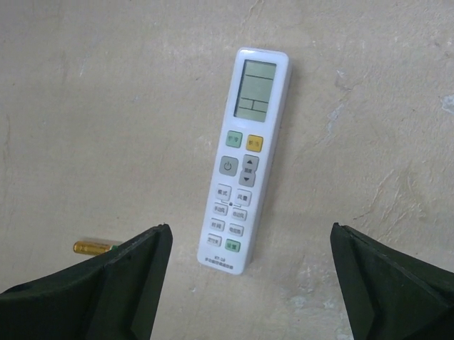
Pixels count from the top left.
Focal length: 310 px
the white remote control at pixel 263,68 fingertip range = 4.2in
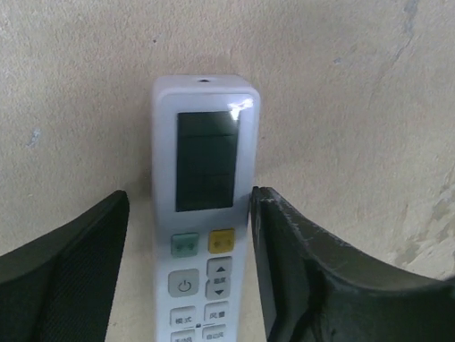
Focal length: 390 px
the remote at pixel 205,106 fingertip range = 1.6in
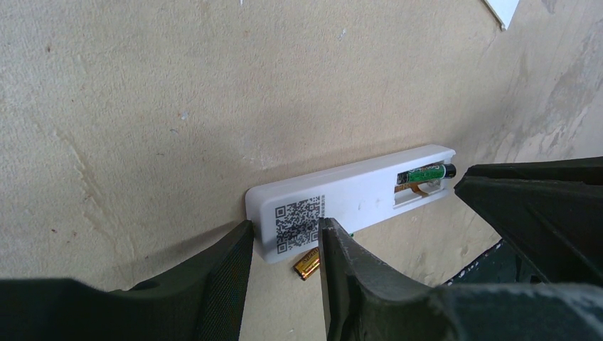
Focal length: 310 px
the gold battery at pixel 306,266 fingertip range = 1.9in
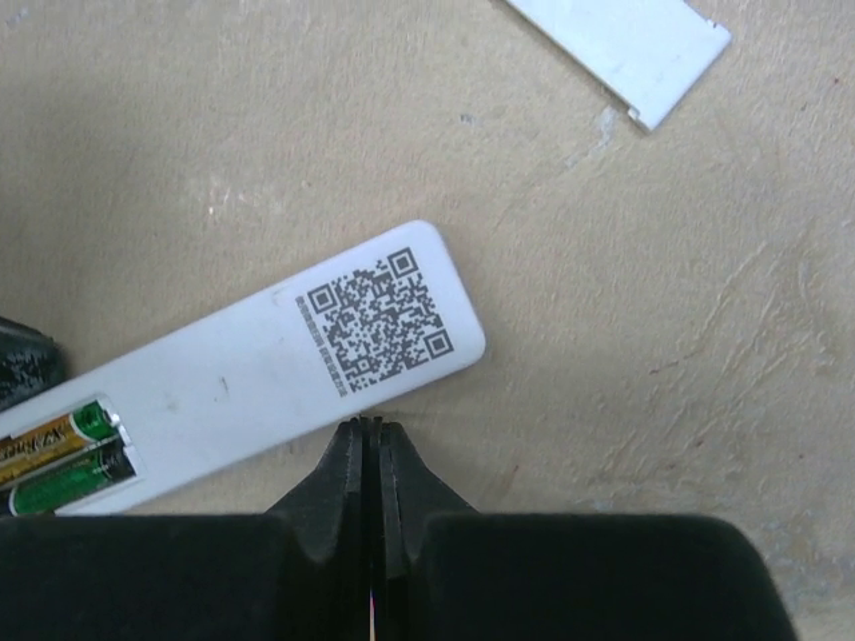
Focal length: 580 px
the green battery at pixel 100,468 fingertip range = 2.7in
